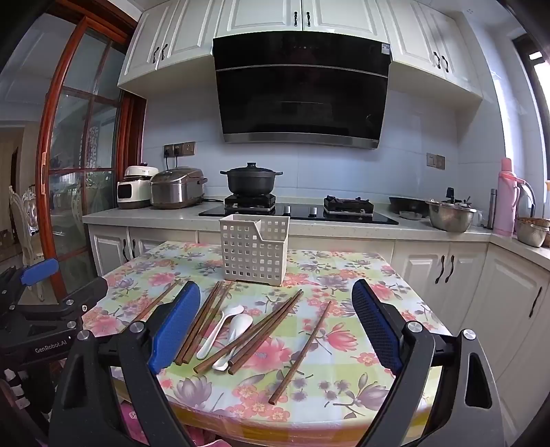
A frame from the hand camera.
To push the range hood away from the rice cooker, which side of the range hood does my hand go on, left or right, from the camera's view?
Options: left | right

left

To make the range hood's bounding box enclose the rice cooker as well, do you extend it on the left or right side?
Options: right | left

left

